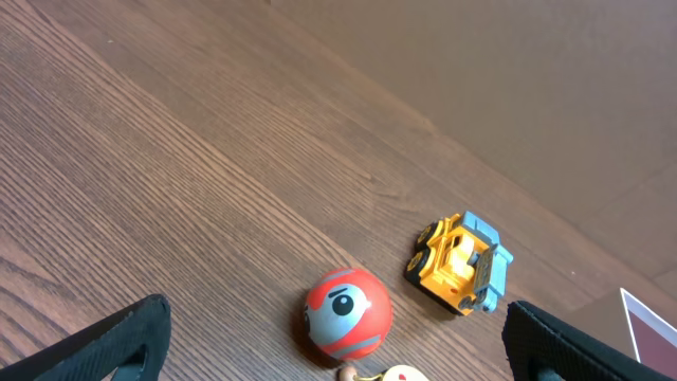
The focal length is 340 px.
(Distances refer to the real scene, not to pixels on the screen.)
Straight-line distance, the spot at (131,355) to the spot at (331,192): 283 millimeters.
From the viewpoint of this photo, the spot at (346,312) is 206 millimeters away.
Along the camera's viewing axis, the spot at (598,352) is 65 millimeters out.
The spot at (106,289) sits 203 millimeters from the camera.
From the viewpoint of this photo, the spot at (130,253) is 223 millimeters away.
Between the spot at (131,355) and the spot at (331,192), the greater distance from the camera belongs to the spot at (331,192).
